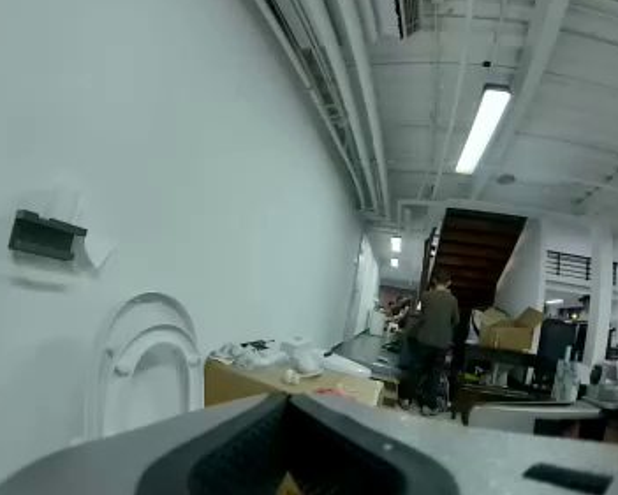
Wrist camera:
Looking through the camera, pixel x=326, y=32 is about 1.35 meters away.
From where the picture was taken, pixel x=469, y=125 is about 2.35 meters away.
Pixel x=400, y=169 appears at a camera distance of 3.40 meters.
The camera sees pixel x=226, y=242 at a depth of 1.25 meters.
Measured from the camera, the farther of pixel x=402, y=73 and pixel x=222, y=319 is pixel x=402, y=73.
